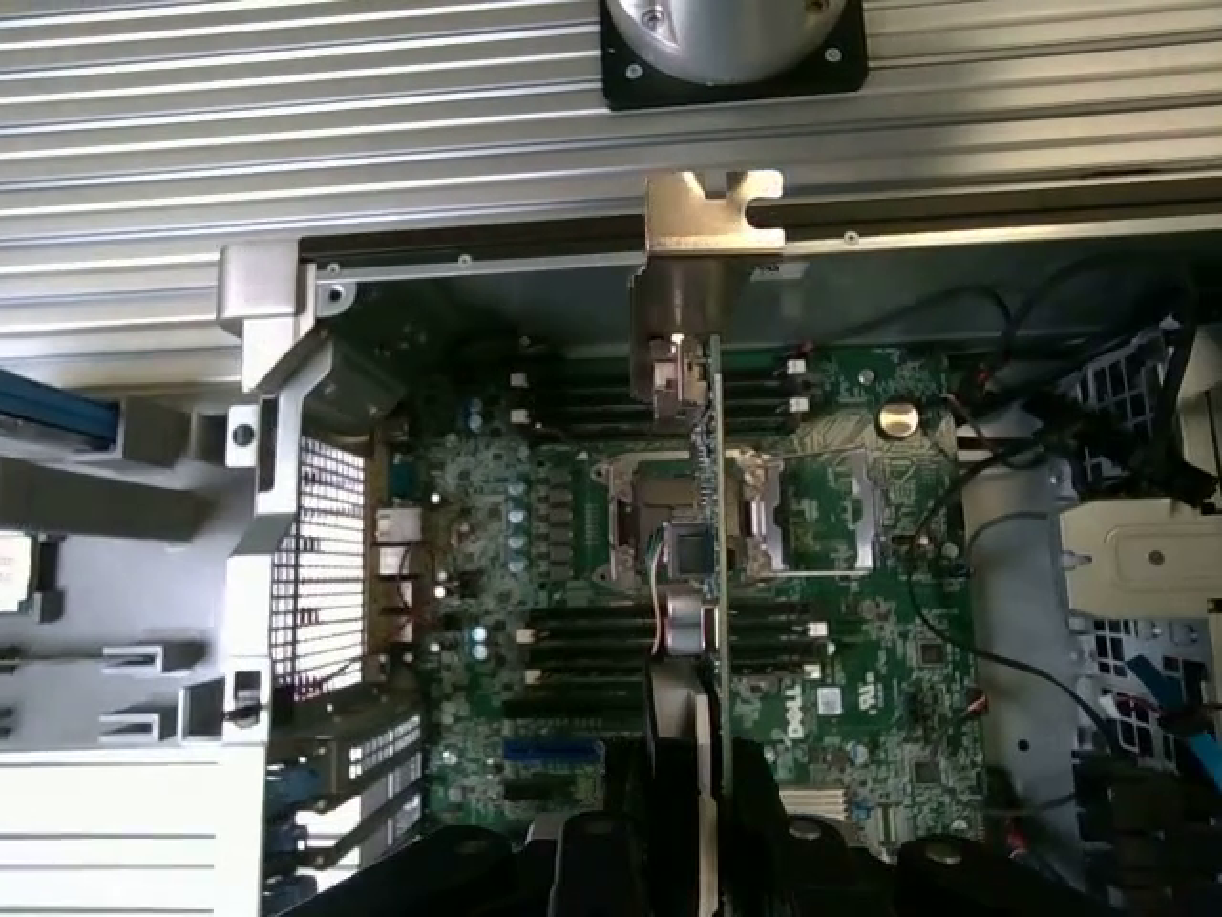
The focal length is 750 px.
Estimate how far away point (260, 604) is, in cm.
26.2
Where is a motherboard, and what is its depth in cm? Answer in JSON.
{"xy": [558, 505], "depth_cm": 40.5}
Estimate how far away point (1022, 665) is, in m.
0.356
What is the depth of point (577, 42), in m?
0.475
